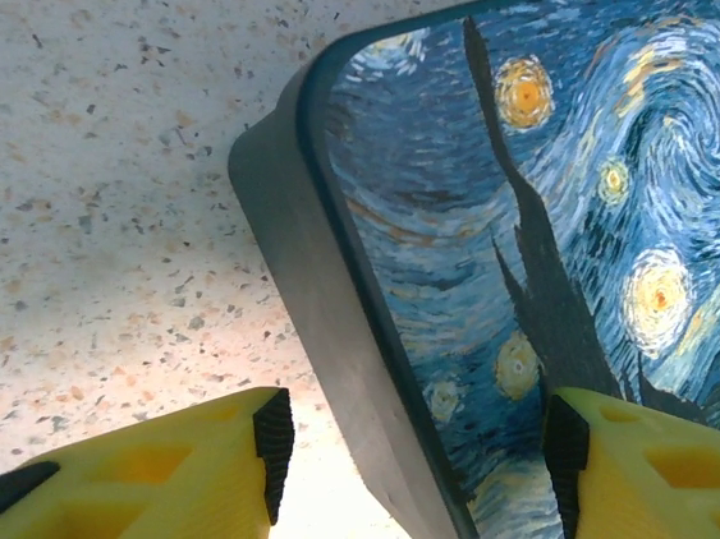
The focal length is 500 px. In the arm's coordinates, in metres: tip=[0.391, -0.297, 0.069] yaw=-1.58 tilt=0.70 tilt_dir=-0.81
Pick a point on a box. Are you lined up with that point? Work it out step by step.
Box: pixel (576, 182)
Where the gripper would land, going straight down: (415, 414)
Gap right in the picture: about 0.022 m
Gap up in the picture: about 0.043 m
Picture right, in the arm's axes = (cos(yaw), sin(yaw)) = (cos(-1.58), sin(-1.58)) = (-0.009, -1.000)
Picture up, in the arm's axes = (-sin(yaw), cos(yaw)) = (1.000, -0.009)
Move = gap right * picture right + gap up * picture up = 0.022 * (-0.009, -1.000) + 0.043 * (1.000, -0.009) = (0.043, -0.022) m
New position = tip + move = (0.391, -0.297) + (0.043, -0.022) = (0.434, -0.319) m
Length of the move = sqrt(0.043^2 + (-0.022)^2) = 0.048 m
Lined up (within 0.02 m)? 0.048 >= 0.02, so no
